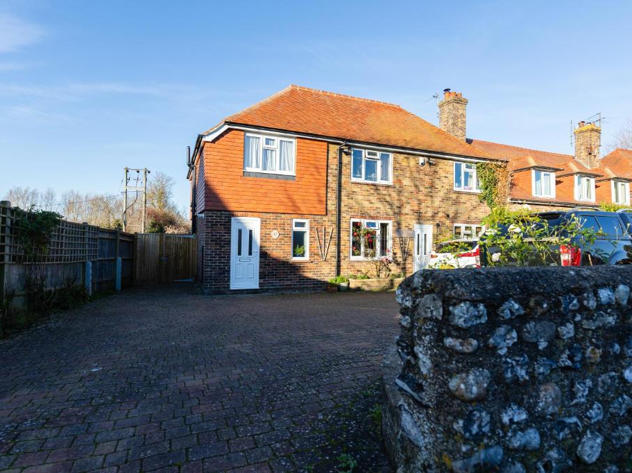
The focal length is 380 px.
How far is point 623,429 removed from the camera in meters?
2.24

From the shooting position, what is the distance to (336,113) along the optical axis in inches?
599

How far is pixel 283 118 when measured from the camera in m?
13.1

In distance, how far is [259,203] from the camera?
1208 centimetres

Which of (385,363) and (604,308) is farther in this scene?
(385,363)

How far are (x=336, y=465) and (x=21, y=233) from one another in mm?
7620

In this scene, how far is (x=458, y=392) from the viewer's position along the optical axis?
5.88 feet

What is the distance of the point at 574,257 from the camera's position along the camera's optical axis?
5.50 meters

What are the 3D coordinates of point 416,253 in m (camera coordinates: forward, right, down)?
(14.84, 3.88, 0.67)

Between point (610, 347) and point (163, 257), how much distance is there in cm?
1594

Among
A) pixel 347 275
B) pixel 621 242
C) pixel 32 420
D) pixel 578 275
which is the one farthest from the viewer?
pixel 347 275

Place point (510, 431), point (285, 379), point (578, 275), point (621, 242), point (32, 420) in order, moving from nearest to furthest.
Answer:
1. point (510, 431)
2. point (578, 275)
3. point (32, 420)
4. point (285, 379)
5. point (621, 242)

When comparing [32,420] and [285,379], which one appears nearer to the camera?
[32,420]

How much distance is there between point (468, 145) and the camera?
57.4ft

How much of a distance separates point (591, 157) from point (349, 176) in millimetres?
20500

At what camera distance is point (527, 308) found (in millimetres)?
1960

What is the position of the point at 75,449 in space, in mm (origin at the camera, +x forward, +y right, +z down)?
(2675, -1742, 1539)

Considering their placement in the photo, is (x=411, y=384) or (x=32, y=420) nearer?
(x=411, y=384)

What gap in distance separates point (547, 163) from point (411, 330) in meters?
22.6

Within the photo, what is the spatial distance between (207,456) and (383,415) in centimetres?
129

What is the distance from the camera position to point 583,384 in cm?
211

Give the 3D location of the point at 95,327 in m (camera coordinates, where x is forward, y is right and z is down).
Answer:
(6.63, -3.95, 1.63)

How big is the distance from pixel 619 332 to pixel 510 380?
91 cm
